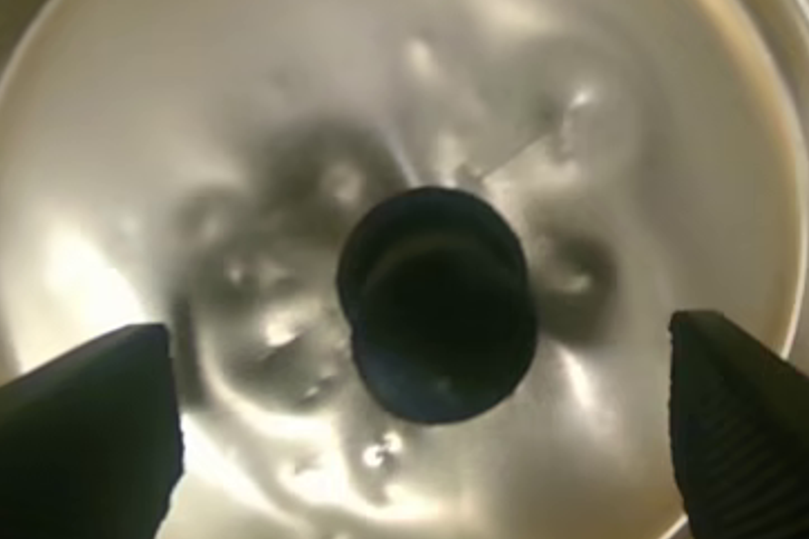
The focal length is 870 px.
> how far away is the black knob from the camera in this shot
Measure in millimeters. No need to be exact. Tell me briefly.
The camera sees the black knob at a depth of 105 millimetres.
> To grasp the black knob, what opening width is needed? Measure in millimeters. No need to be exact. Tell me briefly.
For the black knob, the width is 23 millimetres.
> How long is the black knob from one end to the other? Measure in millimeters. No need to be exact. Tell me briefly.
The actual length of the black knob is close to 34 millimetres.
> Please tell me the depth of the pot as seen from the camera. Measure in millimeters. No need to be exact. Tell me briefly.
The camera is separated from the pot by 140 millimetres.
